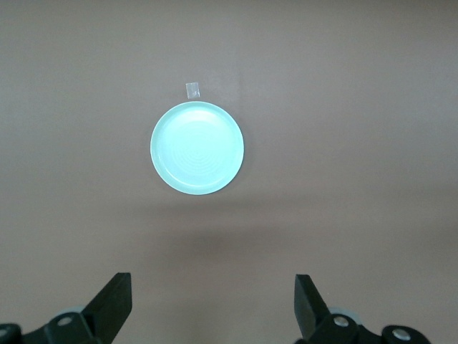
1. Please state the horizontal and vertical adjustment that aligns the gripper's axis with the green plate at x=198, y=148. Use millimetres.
To line the gripper up with the green plate at x=198, y=148 in its own frame, it should move 57 millimetres left and 80 millimetres up.
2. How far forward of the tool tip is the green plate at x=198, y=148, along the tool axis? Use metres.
About 0.409 metres.
